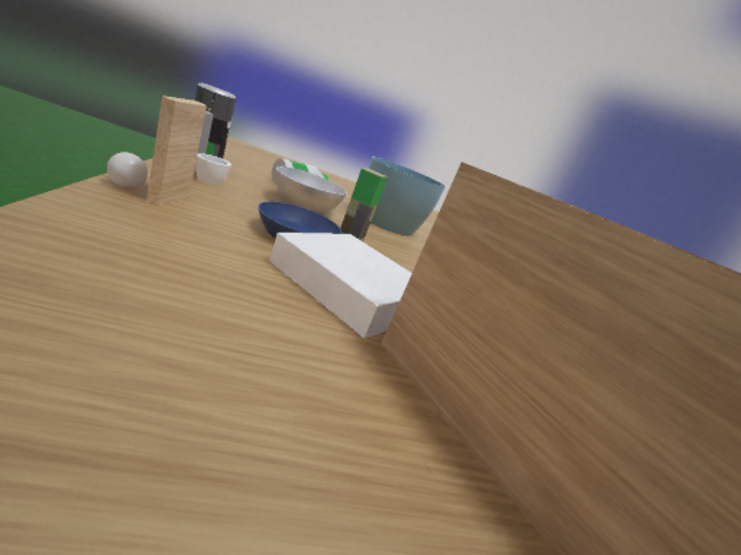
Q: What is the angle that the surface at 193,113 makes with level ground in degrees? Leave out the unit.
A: 90
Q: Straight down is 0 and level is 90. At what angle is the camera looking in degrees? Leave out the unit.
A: 69
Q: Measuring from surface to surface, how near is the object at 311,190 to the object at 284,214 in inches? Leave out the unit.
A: 2
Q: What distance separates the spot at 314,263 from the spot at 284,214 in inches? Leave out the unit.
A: 8
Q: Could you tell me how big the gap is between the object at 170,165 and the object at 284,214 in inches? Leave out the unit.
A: 4
